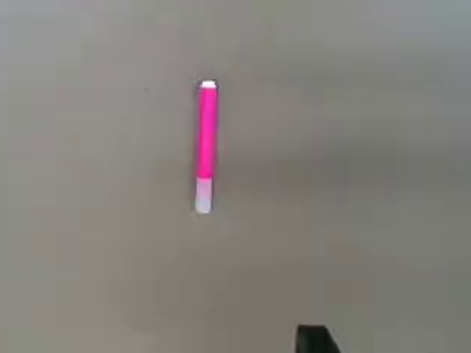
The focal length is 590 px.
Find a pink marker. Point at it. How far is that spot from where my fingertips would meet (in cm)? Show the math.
Where the fingertips would meet: at (125, 333), depth ≈ 15.6 cm
Pink marker: at (209, 89), depth ≈ 57.2 cm
Forward = object depth - fingertip depth = 57.2 - 15.6 = 41.6 cm
Right of the fingertips ≈ 5.9 cm
Down from the fingertips ≈ -10.2 cm
Total distance = √(forward² + right² + down²) = √(41.6² + 5.9² + (-10.2)²) = 43.2 cm
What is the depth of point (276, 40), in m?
0.57
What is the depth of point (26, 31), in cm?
57.0
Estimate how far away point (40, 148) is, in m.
0.59
